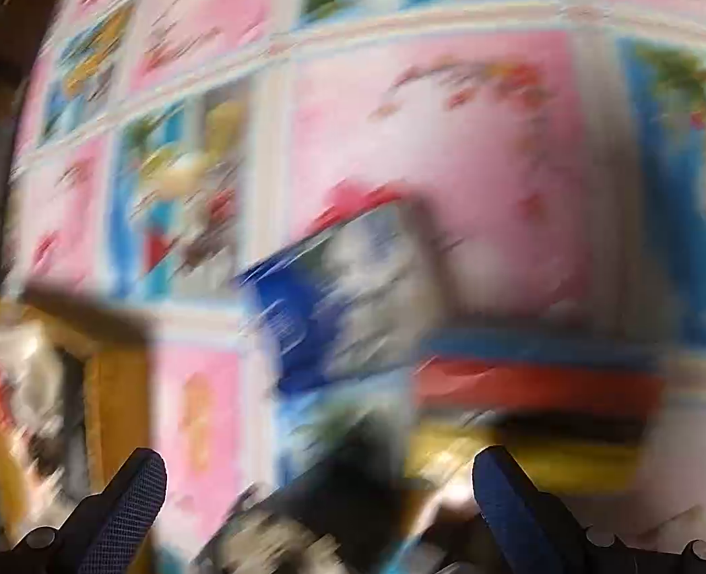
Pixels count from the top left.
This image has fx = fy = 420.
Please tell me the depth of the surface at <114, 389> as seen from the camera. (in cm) 21 centimetres
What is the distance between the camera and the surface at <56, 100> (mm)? 313 millimetres
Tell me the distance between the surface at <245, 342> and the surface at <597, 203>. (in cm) 17 centimetres
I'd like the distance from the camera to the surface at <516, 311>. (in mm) 149 millimetres
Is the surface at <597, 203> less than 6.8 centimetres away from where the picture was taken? nope
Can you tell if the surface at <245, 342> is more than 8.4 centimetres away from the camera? yep
